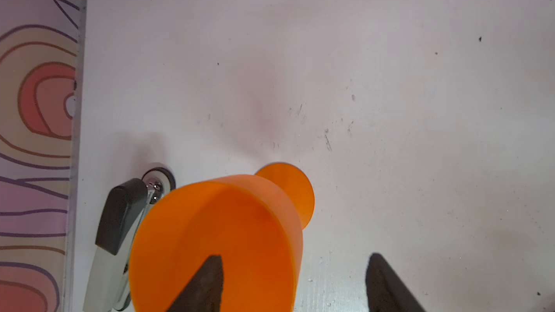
lateral move to align with the stapler near (117, 238) = left 165 mm
end effector to the stapler near (117, 238) axial = 120 mm
